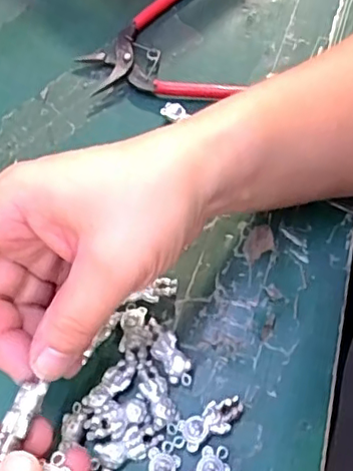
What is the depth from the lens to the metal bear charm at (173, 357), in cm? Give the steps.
Edges: (157, 333), (189, 385)
True size parallel to the image plane ~ 2.9 cm
Size in pixels = sqrt((189 - 157)**2 + (385 - 333)**2) = 61 px
Focal length ~ 590 px
Distance = focal length * true size / size in pixels = 590 * 2.9 / 61 = 28.0 cm
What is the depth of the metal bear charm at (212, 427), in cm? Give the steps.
Edges: (174, 444), (243, 404)
True size parallel to the image plane ~ 3.6 cm
Size in pixels = sqrt((243 - 174)**2 + (444 - 404)**2) = 80 px
Distance = focal length * true size / size in pixels = 590 * 3.6 / 80 = 26.6 cm
